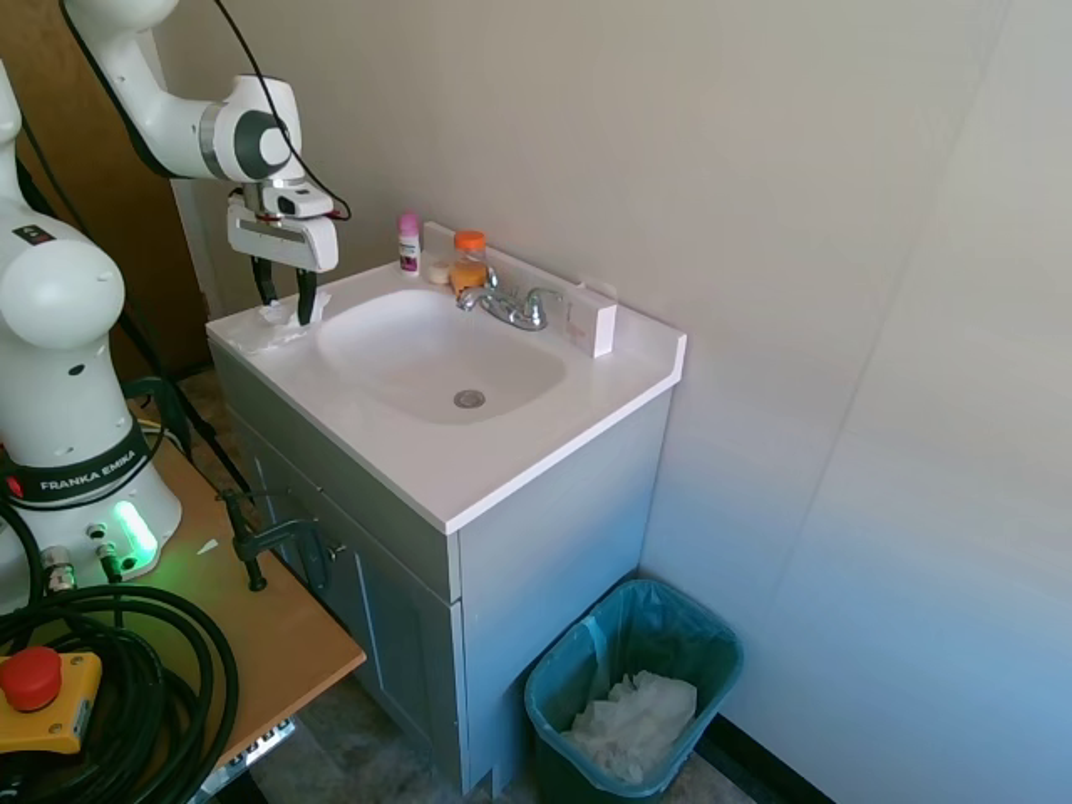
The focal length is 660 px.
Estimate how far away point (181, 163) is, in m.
0.84
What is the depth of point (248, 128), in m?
0.81
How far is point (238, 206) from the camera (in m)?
0.99
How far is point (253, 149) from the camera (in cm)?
82.5
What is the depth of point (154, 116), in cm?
81.5
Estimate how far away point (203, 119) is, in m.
0.81
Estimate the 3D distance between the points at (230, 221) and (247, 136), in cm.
23.7
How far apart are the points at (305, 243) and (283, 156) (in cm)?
12.3
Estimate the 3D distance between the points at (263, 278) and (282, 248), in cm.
8.9
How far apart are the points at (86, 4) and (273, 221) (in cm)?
34.3
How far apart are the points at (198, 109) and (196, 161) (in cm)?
6.2
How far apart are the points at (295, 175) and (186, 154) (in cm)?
15.0
